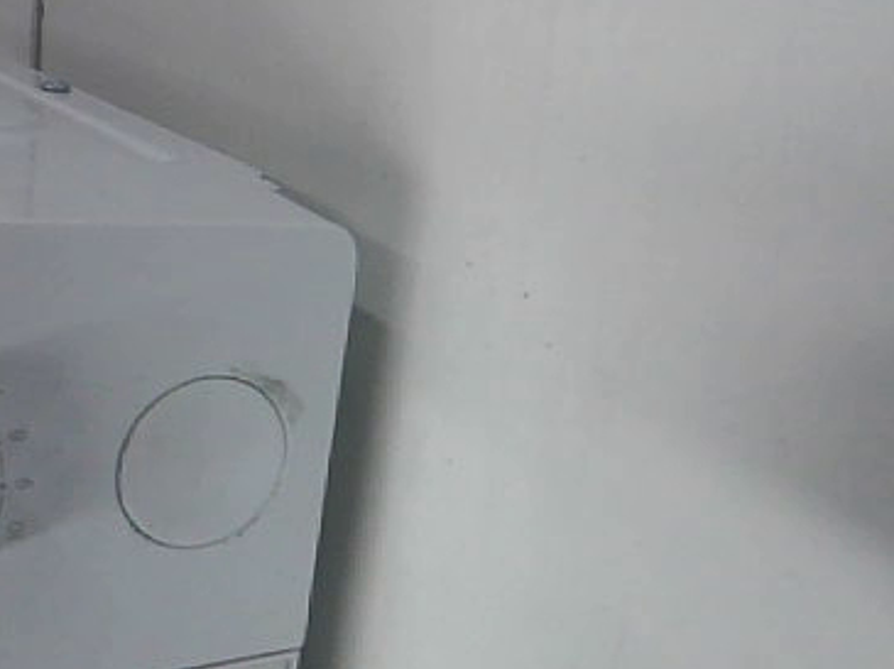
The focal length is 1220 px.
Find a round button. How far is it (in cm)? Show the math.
Position in the image: (202, 464)
Edges: (173, 547), (229, 378)
Size in pixels = √((229 - 173)² + (547 - 378)²) = 178 px
Real size ≈ 3.4 cm
Distance from the camera = focal length · real size / size in pixels = 1220 · 3.4 / 178 = 23.3 cm
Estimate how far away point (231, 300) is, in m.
0.217
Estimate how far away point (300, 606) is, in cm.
25.1
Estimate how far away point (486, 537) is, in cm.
22.6
